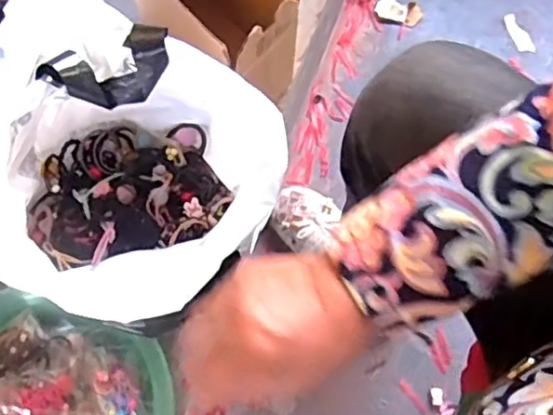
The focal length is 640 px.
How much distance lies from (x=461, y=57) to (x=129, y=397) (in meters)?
0.401

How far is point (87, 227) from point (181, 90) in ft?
0.584

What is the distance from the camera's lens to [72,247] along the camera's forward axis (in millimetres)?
650

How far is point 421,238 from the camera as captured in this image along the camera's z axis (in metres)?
0.359

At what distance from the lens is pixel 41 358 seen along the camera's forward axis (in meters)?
0.586

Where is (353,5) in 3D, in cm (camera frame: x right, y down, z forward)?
(13.0, -34.6, 108.1)

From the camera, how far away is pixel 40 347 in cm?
59.0

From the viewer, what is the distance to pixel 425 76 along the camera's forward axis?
0.449m

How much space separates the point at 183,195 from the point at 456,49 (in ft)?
1.068

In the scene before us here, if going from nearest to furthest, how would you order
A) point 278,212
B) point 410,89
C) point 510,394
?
point 510,394 < point 410,89 < point 278,212

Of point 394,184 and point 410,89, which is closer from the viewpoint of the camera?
point 394,184

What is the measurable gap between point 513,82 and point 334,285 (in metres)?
0.203

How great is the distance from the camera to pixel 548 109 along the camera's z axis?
35.1 centimetres

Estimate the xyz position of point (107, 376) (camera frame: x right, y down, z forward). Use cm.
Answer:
(-15.2, 15.1, 57.1)

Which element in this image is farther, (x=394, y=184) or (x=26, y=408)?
(x=26, y=408)

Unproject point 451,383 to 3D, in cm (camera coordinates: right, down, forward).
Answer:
(21.9, 22.1, 82.9)

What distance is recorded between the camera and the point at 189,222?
0.641m

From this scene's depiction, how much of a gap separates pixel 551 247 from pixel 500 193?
0.128ft

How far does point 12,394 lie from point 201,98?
12.90 inches

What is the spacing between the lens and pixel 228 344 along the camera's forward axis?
35.7 cm

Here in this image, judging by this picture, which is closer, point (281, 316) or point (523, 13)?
point (281, 316)

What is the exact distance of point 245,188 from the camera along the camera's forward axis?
1.882 feet

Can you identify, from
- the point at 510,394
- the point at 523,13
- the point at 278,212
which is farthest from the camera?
the point at 523,13
